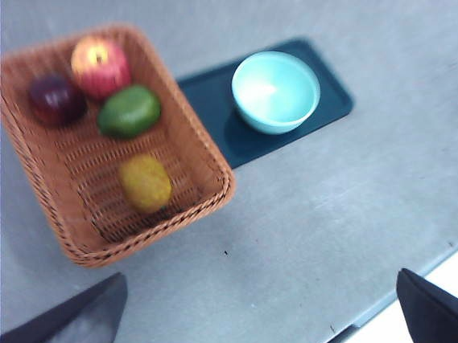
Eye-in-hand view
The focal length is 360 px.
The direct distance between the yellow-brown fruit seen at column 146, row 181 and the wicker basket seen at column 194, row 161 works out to 7.2 centimetres.
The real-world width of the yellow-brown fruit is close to 5.1 centimetres.
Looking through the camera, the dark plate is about 55.1 centimetres away.
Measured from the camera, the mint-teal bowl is 56.3 centimetres away.
